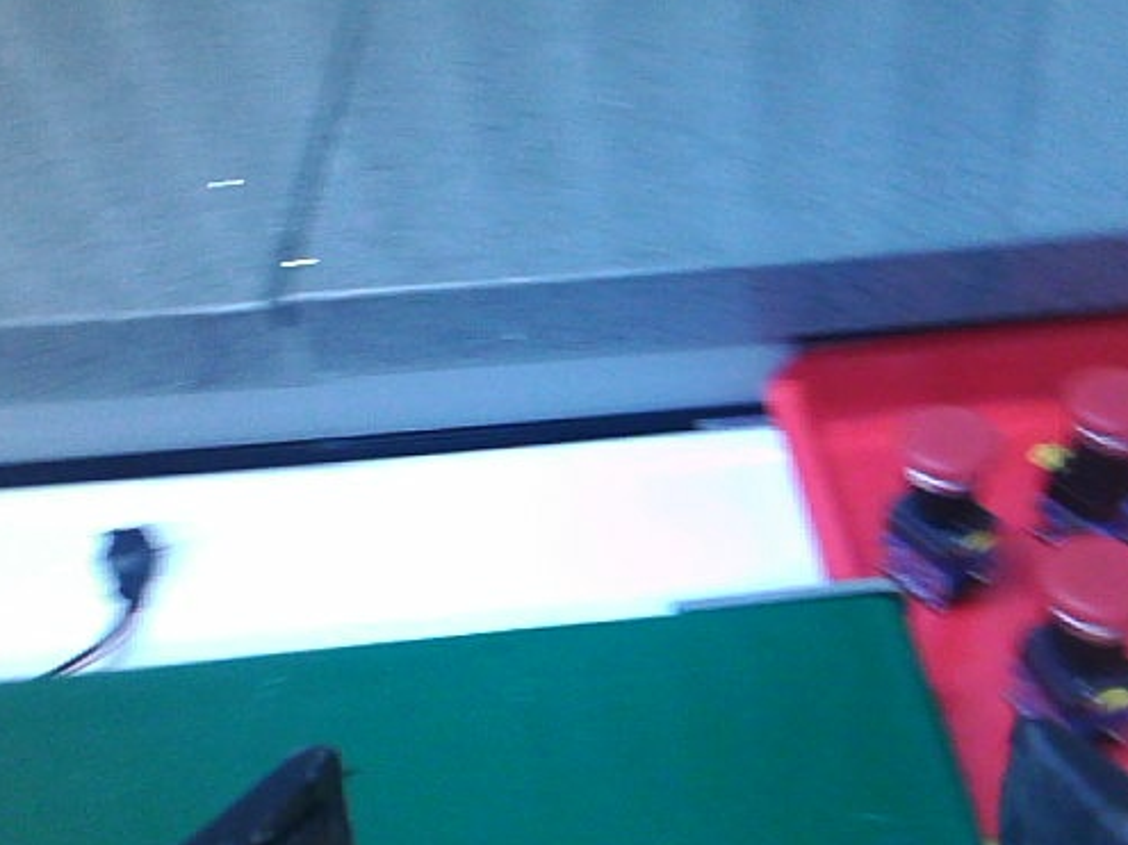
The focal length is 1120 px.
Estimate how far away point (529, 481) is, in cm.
52.2
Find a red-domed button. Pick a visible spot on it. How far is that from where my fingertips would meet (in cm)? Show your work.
Where the fingertips would meet: pixel (691, 821), depth ≈ 11.7 cm
Red-domed button: pixel (1097, 579), depth ≈ 35.8 cm
Forward = object depth − fingertip depth = 35.8 − 11.7 = 24.1 cm
Right of the fingertips ≈ 13.5 cm
Down from the fingertips ≈ -1.1 cm
Distance = √(forward² + right² + down²) = √(24.1² + 13.5² + (-1.1)²) = 27.6 cm
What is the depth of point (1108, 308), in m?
0.503
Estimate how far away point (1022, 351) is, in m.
0.522
